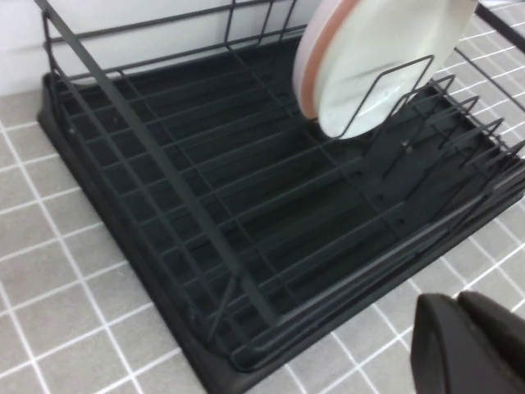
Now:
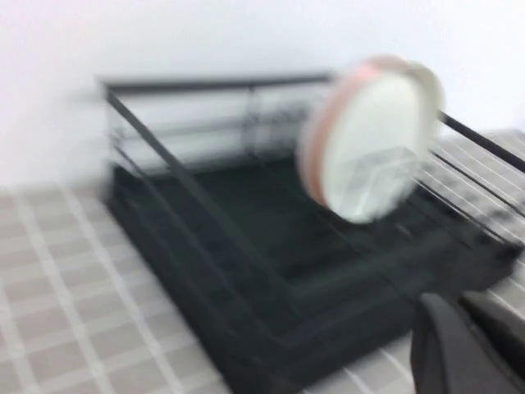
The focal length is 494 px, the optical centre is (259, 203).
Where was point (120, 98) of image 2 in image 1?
out of view
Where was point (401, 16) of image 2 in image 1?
out of view
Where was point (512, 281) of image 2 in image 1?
[520, 206]
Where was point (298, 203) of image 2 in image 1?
[281, 119]
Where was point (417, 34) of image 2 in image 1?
out of view
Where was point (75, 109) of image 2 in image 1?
out of view
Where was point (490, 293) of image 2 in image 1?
[495, 223]
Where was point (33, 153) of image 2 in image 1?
out of view
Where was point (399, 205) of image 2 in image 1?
[400, 116]
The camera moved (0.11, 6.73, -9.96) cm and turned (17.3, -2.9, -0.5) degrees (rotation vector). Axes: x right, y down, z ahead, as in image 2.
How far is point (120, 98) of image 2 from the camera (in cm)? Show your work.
Match in image 1: out of view, so can't triangulate
Depth: about 51.3 cm
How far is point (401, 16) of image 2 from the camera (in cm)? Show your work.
Match in image 1: out of view, so can't triangulate
Depth: about 67.0 cm
